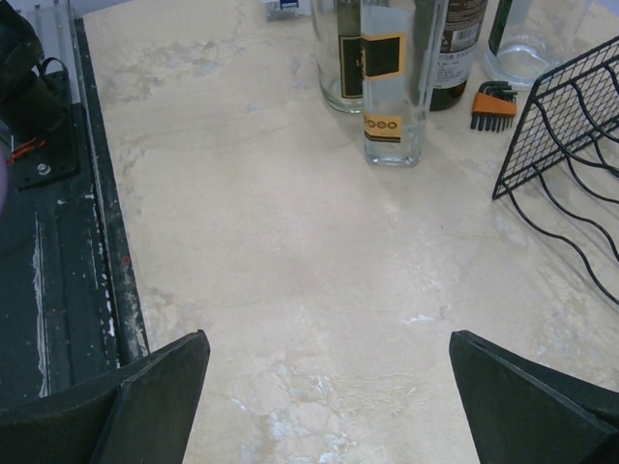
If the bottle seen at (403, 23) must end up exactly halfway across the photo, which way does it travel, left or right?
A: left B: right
A
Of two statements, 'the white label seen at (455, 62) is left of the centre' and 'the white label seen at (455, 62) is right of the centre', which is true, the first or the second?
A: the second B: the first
A
